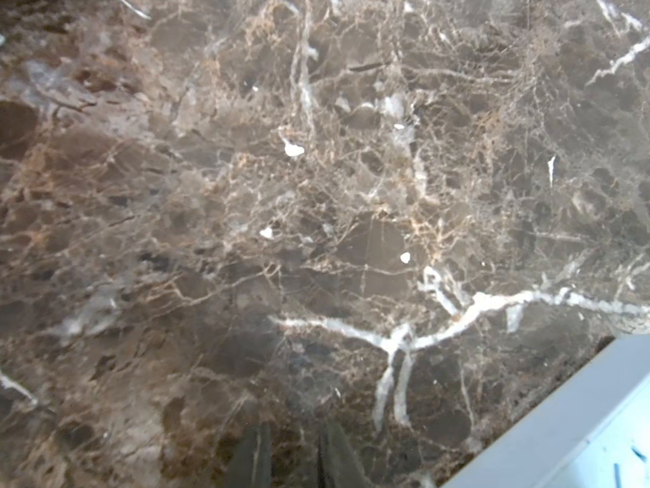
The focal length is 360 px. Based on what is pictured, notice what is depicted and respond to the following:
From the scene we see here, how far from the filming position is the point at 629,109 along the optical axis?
23.1cm

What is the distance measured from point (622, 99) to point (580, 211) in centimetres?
9.2

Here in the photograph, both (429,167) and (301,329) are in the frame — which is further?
(429,167)

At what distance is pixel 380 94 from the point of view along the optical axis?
0.498ft

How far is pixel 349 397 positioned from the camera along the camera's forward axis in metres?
0.119

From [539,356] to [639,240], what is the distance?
0.102m

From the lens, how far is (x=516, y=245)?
0.547ft

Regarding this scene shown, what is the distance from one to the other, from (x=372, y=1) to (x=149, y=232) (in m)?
0.136

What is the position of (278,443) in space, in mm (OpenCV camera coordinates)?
(-14, 56, 106)

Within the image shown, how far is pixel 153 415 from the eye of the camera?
0.093 metres

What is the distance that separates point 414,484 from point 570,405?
0.066 m

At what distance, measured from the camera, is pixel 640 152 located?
0.741 feet

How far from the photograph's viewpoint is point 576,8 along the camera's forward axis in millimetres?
231

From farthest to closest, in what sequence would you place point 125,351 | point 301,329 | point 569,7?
1. point 569,7
2. point 301,329
3. point 125,351

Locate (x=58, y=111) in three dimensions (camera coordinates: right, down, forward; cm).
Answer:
(-7.9, -3.7, 9.8)

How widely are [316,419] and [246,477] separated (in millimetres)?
43

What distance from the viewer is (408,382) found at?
0.129 metres

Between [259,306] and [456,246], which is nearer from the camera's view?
[259,306]

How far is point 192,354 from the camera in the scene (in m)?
0.101

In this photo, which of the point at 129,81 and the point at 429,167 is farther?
the point at 429,167

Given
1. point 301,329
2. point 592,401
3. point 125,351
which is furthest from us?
point 592,401

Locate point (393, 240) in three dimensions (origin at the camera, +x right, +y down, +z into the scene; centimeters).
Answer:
(2.5, -0.1, 13.9)

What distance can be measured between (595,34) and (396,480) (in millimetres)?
265
